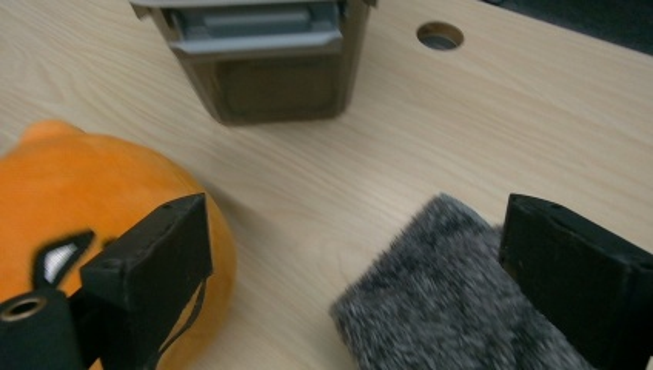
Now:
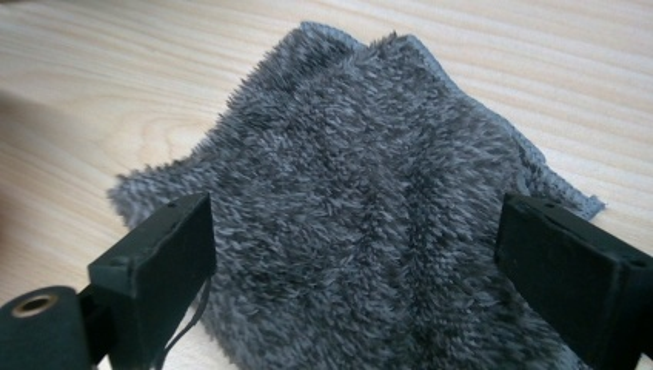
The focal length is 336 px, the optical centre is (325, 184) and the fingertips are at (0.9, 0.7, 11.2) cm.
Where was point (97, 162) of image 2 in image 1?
[290, 263]
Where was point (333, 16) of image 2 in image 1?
[459, 186]
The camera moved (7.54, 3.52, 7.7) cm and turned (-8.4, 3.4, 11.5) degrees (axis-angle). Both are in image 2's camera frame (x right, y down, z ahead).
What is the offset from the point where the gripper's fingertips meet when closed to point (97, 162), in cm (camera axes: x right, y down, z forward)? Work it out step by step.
In image 1: (290, 263)
Lens distortion: small
With the camera's turn undone = (290, 263) rotated by (8.4, -3.4, -11.5) degrees = (282, 220)
Disparity in x = 282 − 97 = 185 px
Pixels from centre = 282 − 325 = -43 px
Depth = (focal length × move right − pixels from centre × move ahead) ÷ disparity = (336 × 7.54 − (-43) × 7.7) ÷ 185 = (2533.44 − (-331.1)) ÷ 185 = 2864.54 ÷ 185 = 15.5 cm
Right of the camera = (x − centre x) × depth ÷ focal length = (97 − 325) × 15.5 ÷ 336 = -10.5 cm
Down from the camera = (y − centre y) × depth ÷ focal length = (162 − 184) × 15.5 ÷ 336 = -1.0 cm
Offset = (right, down, depth) − fingertips = (-10.5, -1.0, 15.5) − (0.9, 0.7, 11.2) = (-11.4, -1.7, 4.3) cm
Would closing now pinch that exact spot? no
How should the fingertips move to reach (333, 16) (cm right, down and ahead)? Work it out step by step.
In image 1: (459, 186)
Lens distortion: small
With the camera's turn undone = (459, 186) rotated by (8.4, -3.4, -11.5) degrees = (431, 112)
Disparity in x = 431 − 333 = 98 px
Pixels from centre = 431 − 325 = 106 px
Depth = (focal length × move right − pixels from centre × move ahead) ÷ disparity = (336 × 7.54 − 106 × 7.7) ÷ 98 = (2533.44 − 816.2) ÷ 98 = 1717.24 ÷ 98 = 17.5 cm
Right of the camera = (x − centre x) × depth ÷ focal length = (333 − 325) × 17.5 ÷ 336 = 0.4 cm
Down from the camera = (y − centre y) × depth ÷ focal length = (16 − 184) × 17.5 ÷ 336 = -8.8 cm
Offset = (right, down, depth) − fingertips = (0.4, -8.8, 17.5) − (0.9, 0.7, 11.2) = (-0.5, -9.5, 6.3) cm
Would closing now pinch that exact spot? no
